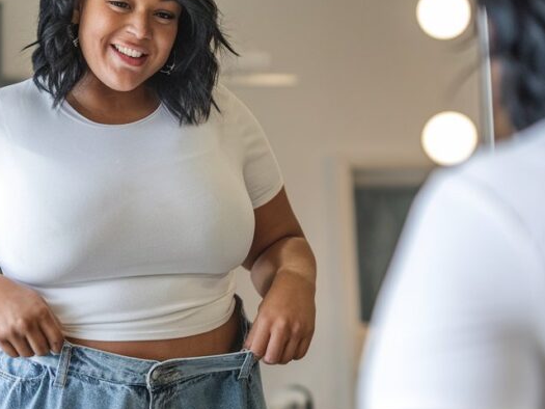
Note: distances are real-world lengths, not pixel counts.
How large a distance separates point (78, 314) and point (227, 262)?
0.19m

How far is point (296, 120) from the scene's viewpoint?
4.75ft

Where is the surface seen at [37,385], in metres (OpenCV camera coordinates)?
(-0.28, 0.21, 1.26)

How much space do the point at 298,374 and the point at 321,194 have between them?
0.79 ft

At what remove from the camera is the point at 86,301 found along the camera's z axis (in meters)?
1.25

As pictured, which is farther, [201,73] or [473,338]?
[201,73]

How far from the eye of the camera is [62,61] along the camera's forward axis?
1.29m

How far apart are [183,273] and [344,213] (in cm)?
29

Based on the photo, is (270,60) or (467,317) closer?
(467,317)

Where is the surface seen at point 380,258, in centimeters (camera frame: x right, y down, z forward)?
(15, 8, 151)

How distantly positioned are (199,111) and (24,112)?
0.22 m

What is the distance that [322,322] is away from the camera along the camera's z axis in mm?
1436

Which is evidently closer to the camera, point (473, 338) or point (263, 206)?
point (473, 338)

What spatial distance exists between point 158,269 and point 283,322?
0.67ft

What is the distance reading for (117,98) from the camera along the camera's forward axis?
4.27 feet

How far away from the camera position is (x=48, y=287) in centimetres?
125

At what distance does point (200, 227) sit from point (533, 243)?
826 mm

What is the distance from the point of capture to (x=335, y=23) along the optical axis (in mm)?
1494

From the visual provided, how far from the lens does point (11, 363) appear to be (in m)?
1.27

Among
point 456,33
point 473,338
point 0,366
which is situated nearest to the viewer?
point 473,338

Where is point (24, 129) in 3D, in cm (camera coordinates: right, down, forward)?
(-30, -9, 129)

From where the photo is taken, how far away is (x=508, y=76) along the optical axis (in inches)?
24.0

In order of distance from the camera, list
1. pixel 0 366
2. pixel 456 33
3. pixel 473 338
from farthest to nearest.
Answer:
pixel 456 33 → pixel 0 366 → pixel 473 338
